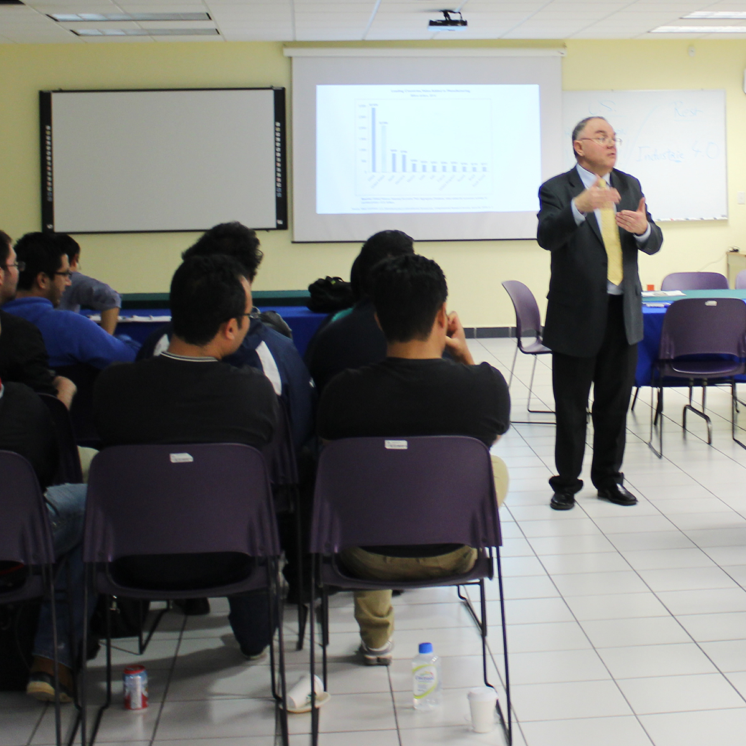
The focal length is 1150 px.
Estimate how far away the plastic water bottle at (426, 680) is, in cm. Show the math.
Edge pixels: (425, 642), (427, 710)
Actual span ≈ 17.0 cm
Span in the image = √((427 − 425)² + (710 − 642)²) = 68 px
Distance = focal length × actual span / span in the image = 1150 × 17.0 / 68 = 287.5 cm
